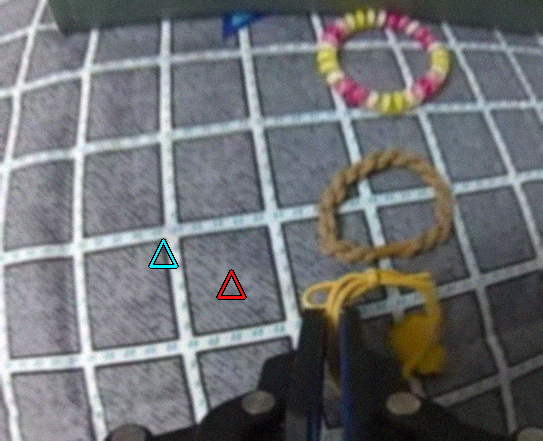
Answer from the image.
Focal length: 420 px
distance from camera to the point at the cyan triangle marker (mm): 154
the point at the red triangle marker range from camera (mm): 153
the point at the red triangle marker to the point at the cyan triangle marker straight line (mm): 28
